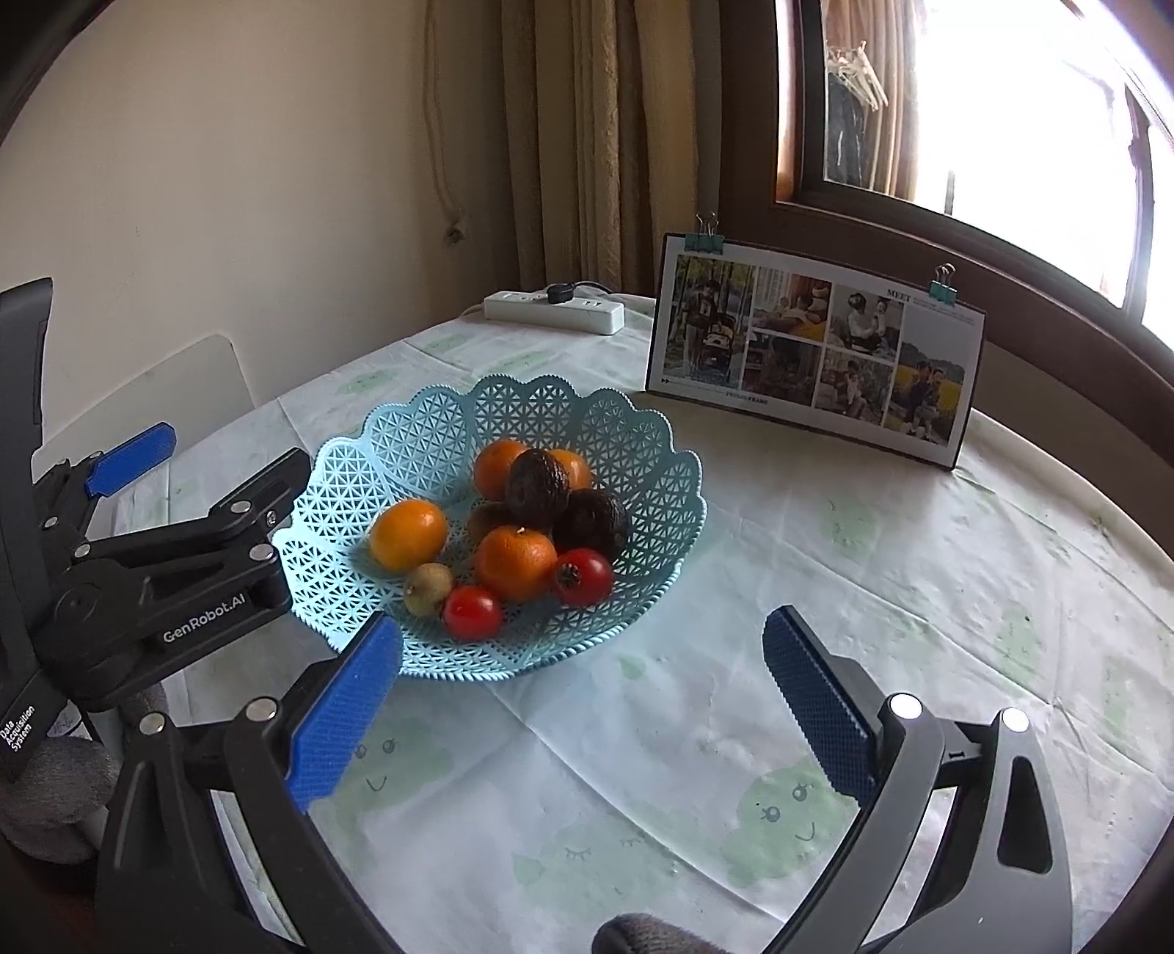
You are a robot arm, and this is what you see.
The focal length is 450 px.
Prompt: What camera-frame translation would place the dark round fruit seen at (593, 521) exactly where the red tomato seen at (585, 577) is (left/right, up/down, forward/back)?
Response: 0.2 inches to the left / 0.9 inches down / 1.1 inches back

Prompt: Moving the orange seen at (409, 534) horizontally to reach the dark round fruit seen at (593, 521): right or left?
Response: right

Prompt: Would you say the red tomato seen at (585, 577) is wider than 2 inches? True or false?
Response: false

